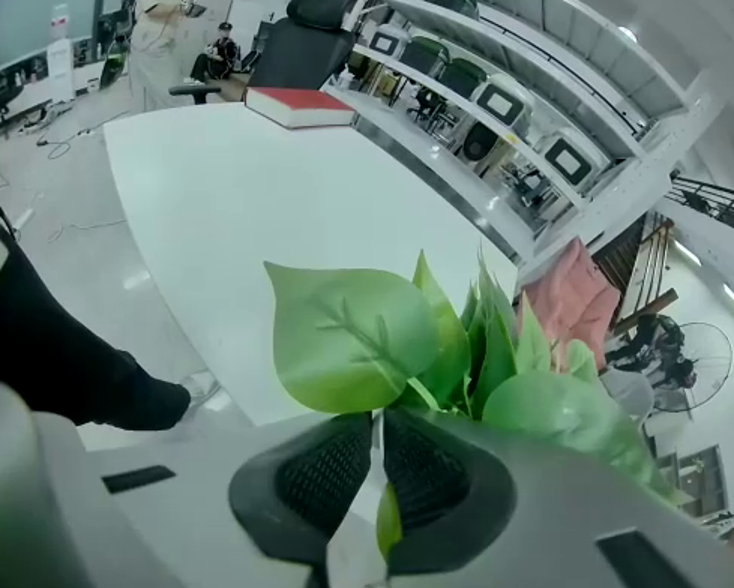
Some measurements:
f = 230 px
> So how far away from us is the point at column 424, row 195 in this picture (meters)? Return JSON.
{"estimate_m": 0.513}
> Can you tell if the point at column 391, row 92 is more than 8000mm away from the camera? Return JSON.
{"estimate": false}
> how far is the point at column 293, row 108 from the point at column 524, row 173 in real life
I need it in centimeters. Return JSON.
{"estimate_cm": 617.6}
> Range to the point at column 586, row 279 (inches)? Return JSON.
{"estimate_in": 48.8}
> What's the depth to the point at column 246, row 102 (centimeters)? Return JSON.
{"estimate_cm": 42.9}
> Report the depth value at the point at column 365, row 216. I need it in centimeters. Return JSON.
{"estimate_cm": 37.0}
